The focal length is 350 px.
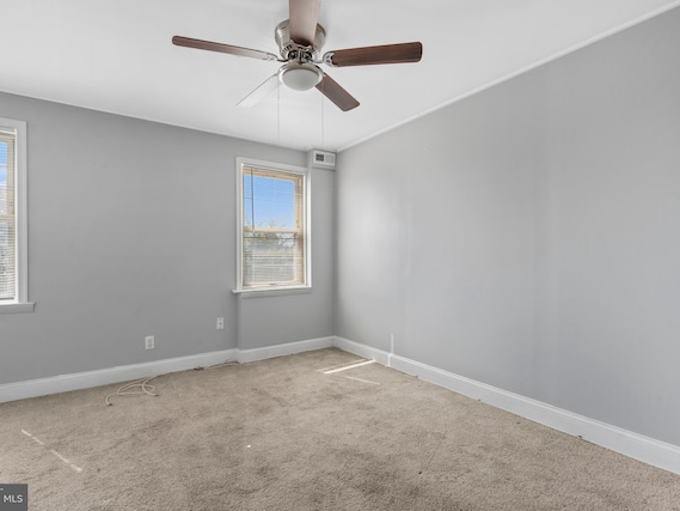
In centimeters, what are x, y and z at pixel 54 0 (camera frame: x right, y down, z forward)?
(-155, -138, 185)

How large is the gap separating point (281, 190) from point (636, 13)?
3399mm

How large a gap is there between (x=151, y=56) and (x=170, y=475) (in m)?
2.64

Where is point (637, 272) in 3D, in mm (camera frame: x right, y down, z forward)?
(1748, 98, 2144)

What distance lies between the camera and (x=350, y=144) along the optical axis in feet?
14.2

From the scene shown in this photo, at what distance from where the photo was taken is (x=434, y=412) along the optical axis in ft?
9.02

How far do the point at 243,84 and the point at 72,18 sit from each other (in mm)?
1111

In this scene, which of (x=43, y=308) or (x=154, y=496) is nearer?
(x=154, y=496)

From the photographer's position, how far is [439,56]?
245 centimetres

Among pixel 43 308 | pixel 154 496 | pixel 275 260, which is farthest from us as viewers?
pixel 275 260

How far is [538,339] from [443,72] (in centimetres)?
207

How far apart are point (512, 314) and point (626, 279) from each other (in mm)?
759

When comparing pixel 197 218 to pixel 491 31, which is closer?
pixel 491 31

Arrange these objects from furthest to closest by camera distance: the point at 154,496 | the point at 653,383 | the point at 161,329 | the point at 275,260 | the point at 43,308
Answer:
the point at 275,260 > the point at 161,329 > the point at 43,308 > the point at 653,383 > the point at 154,496

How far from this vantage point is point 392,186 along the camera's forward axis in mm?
3797

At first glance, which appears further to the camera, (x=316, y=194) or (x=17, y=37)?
(x=316, y=194)

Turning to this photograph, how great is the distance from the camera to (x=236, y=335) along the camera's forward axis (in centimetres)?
397

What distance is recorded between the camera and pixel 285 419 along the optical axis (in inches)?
103

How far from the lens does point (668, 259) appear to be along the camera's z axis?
80.3 inches

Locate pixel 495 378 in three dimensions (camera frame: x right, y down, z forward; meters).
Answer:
(1.23, 0.98, 2.86)

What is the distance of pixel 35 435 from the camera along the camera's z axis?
7.55 ft

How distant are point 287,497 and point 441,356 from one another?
195 centimetres

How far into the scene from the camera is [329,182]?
15.2 feet
